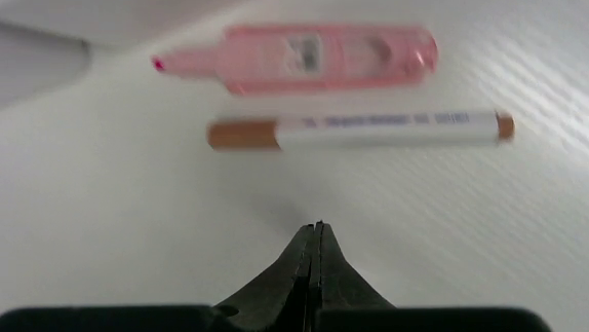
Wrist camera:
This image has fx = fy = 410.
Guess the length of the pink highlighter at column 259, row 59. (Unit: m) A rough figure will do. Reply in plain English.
The object referred to as the pink highlighter at column 259, row 59 is roughly 0.12 metres long.

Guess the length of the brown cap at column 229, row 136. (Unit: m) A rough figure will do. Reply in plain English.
The object referred to as the brown cap at column 229, row 136 is roughly 0.03 metres long.

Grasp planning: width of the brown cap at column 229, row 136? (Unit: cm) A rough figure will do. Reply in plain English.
The real width of the brown cap at column 229, row 136 is roughly 1 centimetre.

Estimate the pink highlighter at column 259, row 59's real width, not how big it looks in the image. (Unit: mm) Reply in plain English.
The true width of the pink highlighter at column 259, row 59 is 25 millimetres.

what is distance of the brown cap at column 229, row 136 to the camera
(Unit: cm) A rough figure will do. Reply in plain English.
In camera coordinates, the brown cap at column 229, row 136 has a depth of 17 centimetres.

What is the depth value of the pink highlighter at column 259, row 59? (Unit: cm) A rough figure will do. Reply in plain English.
From the viewpoint of this photo, the pink highlighter at column 259, row 59 is 16 centimetres away.

